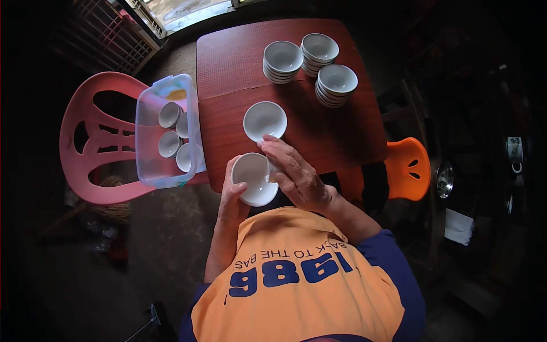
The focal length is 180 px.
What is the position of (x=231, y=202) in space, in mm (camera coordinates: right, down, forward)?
(-67, 61, 294)

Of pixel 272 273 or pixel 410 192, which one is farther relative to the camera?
pixel 410 192

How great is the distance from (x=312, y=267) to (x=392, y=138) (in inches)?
38.94

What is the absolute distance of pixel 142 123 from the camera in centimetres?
49.1

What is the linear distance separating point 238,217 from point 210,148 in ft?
0.780

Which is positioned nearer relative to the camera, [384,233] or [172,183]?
[384,233]

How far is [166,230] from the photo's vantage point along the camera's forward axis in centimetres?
99.4

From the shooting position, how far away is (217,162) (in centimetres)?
48.0

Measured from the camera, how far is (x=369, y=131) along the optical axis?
0.464m

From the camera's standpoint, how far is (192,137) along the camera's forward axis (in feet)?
1.408

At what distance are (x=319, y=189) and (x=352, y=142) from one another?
10.65 inches

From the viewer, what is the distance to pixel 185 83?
1.412 feet

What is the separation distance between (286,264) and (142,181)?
1.549ft

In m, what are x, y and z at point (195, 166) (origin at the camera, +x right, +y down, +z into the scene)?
(-0.195, -0.003, 0.427)

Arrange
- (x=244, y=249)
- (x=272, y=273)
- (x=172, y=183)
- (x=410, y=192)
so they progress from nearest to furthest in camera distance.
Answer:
(x=272, y=273) < (x=244, y=249) < (x=172, y=183) < (x=410, y=192)

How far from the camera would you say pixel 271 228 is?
37.3 centimetres

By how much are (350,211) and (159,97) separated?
678 mm

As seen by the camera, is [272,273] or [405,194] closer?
[272,273]

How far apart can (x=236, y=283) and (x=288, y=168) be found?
202 mm

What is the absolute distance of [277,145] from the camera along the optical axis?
0.259 m

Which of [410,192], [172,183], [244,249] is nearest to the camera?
[244,249]

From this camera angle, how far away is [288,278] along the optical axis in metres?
0.218

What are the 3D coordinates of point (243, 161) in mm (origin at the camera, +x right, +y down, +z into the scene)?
(-53, -12, 346)
